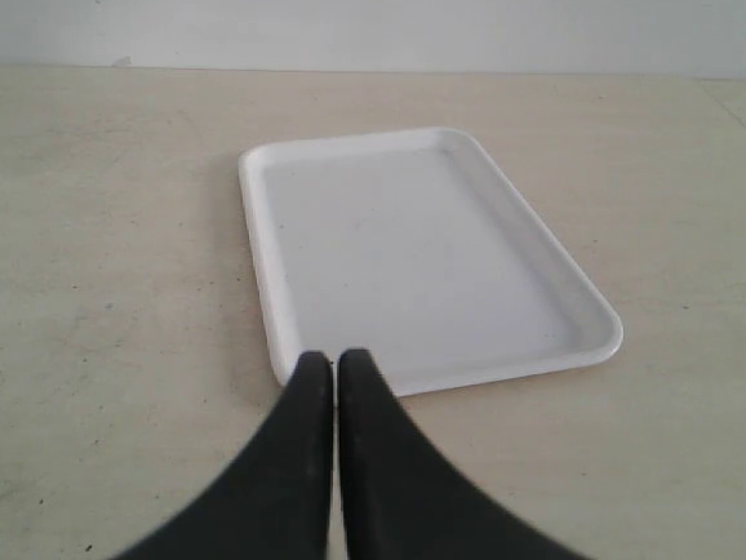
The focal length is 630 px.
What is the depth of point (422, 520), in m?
0.065
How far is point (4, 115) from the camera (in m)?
0.582
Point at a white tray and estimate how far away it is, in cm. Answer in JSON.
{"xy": [399, 249], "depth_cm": 43.1}
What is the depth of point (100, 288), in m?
0.395
